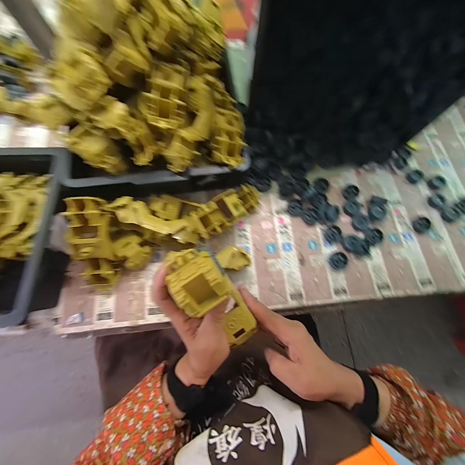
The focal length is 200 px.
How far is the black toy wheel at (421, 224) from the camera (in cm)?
44.5
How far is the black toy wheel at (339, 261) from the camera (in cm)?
43.6
